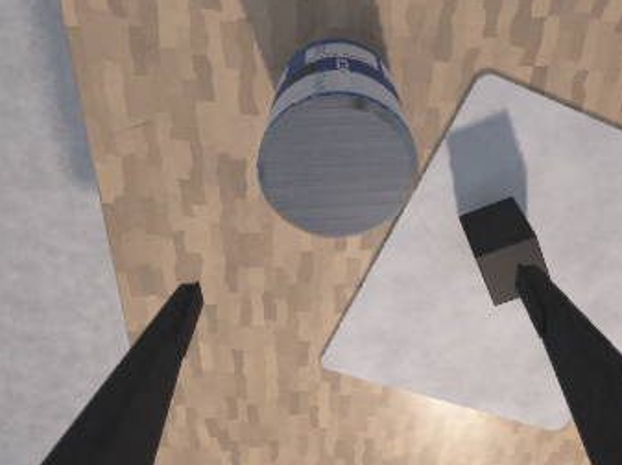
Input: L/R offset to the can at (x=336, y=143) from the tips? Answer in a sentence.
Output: Taken left-right from the claw, the can at (x=336, y=143) is located 0.007 metres to the left.
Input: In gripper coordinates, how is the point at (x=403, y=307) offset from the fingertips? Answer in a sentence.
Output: My fingers reach the point at (x=403, y=307) once I move 0.043 metres to the right, 0.179 metres down and 0.195 metres forward.
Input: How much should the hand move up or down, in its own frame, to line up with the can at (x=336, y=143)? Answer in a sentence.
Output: The gripper's vertical error to the can at (x=336, y=143), expressed in its own frame, is 0.012 metres up.
